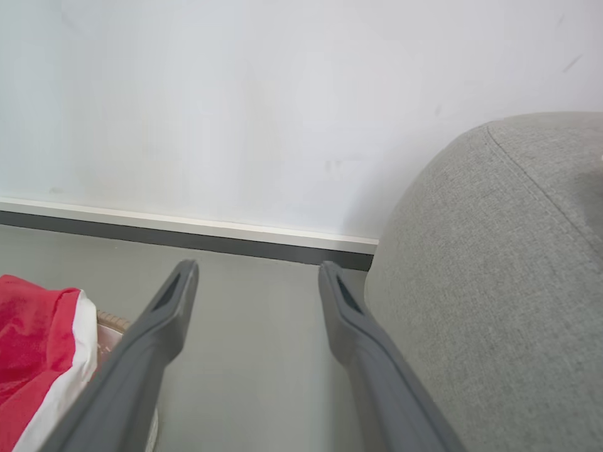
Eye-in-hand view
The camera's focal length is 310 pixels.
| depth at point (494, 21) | 13 inches |
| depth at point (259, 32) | 14 inches |
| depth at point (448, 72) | 15 inches |
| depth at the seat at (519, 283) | 6 inches |
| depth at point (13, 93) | 15 inches |
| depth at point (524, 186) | 8 inches |
